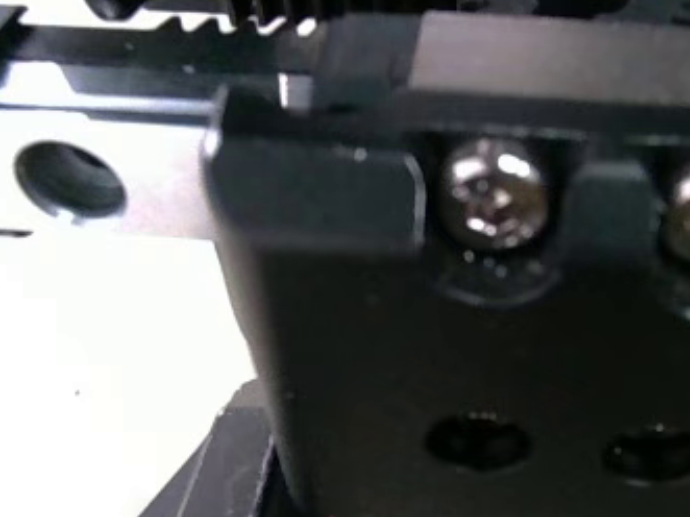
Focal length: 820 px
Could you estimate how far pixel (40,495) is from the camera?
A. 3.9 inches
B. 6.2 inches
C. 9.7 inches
A.
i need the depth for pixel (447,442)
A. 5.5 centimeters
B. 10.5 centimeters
A.
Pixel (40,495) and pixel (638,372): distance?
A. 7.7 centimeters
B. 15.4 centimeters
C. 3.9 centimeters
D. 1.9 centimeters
A.
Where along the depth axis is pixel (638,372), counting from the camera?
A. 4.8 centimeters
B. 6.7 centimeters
A.
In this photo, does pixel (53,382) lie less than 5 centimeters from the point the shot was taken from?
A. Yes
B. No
B.
